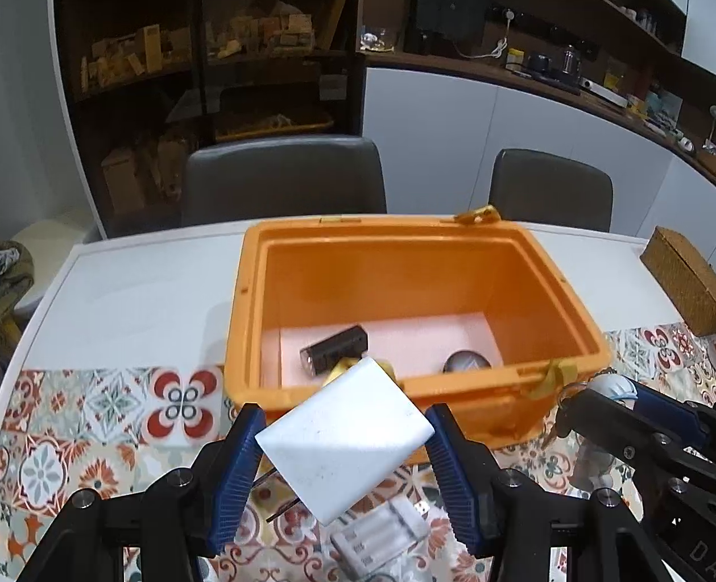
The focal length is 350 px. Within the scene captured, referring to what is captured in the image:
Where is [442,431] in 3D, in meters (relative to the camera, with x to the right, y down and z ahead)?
(0.026, 0.042, 0.097)

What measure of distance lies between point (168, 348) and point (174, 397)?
73 millimetres

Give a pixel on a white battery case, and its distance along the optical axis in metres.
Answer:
(383,542), 0.241 metres

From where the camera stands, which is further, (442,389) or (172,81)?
(172,81)

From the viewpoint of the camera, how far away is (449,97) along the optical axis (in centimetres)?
85.0

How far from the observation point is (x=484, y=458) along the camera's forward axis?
0.272 feet

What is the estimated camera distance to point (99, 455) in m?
0.266

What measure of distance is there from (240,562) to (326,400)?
0.806 ft

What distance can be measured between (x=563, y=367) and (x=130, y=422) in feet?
1.344

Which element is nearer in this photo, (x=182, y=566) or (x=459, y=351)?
(x=182, y=566)

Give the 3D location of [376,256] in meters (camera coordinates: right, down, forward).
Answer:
(0.019, -0.035, 0.349)

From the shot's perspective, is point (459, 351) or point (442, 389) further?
point (459, 351)

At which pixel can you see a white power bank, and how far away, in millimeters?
(343, 436), 97 millimeters

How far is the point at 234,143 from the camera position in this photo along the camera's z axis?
0.579 meters

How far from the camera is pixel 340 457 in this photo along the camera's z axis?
0.093 m

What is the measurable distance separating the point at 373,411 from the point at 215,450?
4.8cm

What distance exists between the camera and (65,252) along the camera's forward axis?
909mm

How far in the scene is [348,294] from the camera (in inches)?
14.86

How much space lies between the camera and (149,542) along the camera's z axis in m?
0.047
